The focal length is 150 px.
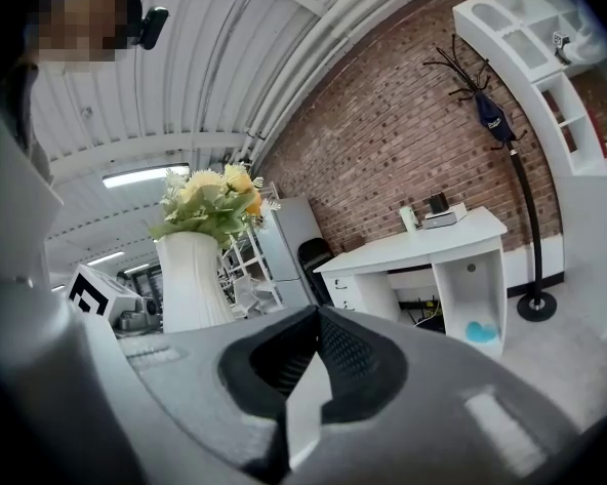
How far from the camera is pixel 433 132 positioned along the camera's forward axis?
2.442 feet

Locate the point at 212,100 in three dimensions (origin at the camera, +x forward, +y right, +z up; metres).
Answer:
(1.315, -1.141, 1.689)

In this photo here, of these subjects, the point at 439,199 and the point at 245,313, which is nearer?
the point at 439,199

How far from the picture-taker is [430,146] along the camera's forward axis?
0.799 m

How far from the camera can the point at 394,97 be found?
0.826 meters

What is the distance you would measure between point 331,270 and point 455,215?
0.887 metres

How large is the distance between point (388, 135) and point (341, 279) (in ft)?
4.014

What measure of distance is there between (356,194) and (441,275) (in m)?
1.027

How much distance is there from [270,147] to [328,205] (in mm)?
1453

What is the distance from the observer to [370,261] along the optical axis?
33.72 inches

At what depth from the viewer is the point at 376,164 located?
1161 mm

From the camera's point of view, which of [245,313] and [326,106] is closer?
[326,106]

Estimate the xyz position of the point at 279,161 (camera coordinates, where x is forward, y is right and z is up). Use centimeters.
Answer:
(212.4, -37.1, 120.1)

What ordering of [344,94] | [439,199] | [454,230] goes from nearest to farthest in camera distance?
[454,230], [439,199], [344,94]

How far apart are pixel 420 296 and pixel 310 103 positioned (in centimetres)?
234.5

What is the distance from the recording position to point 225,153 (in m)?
2.366

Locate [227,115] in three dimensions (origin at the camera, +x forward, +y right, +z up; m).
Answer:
(1.626, -1.077, 1.712)

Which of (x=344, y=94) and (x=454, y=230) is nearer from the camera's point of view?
(x=454, y=230)

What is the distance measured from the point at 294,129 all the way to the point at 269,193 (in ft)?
3.242

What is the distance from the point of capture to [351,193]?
1.445m

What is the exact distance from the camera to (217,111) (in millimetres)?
1497

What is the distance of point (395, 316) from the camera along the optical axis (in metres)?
1.209

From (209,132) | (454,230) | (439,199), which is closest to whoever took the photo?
(454,230)
